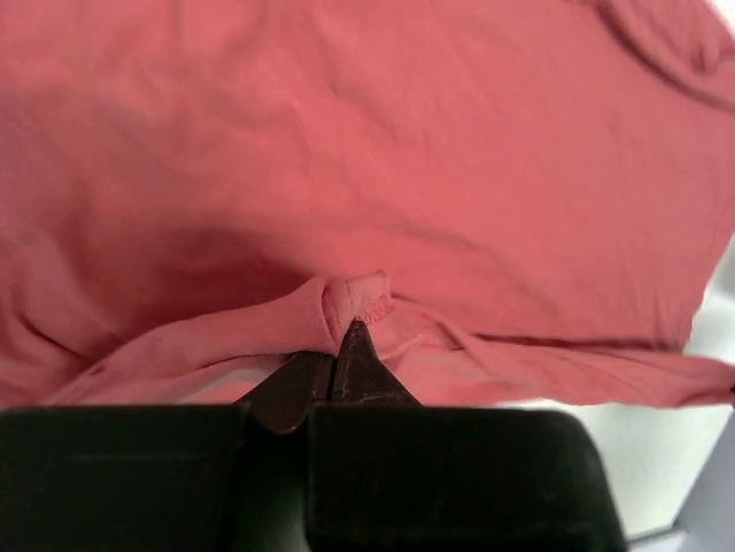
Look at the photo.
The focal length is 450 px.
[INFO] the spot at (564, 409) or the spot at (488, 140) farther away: The spot at (564, 409)
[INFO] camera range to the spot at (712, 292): 0.48 m
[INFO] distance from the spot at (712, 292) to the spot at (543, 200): 0.29 m
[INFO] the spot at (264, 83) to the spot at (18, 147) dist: 0.12 m
